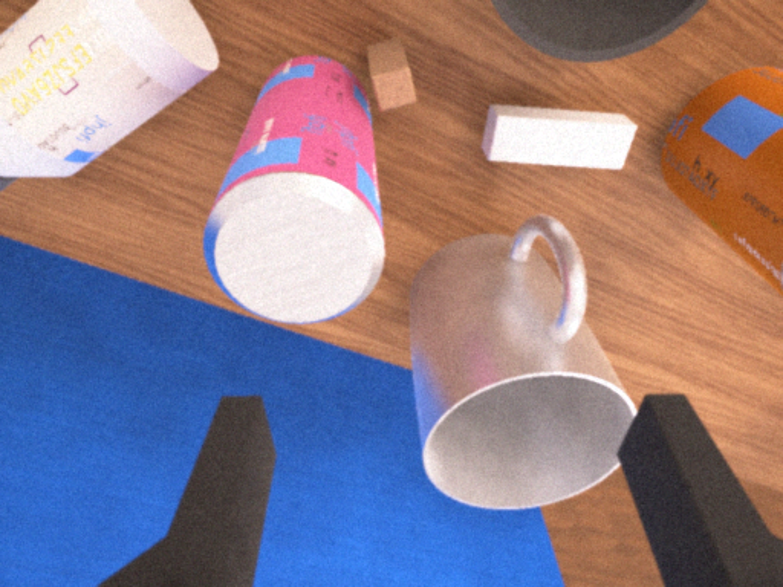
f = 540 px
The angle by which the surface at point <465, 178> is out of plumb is 90 degrees.
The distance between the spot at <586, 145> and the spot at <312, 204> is 17.3cm.
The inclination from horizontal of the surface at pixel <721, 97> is 90 degrees.
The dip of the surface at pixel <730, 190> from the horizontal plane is 90 degrees.
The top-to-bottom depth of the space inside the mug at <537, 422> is 11.3cm.
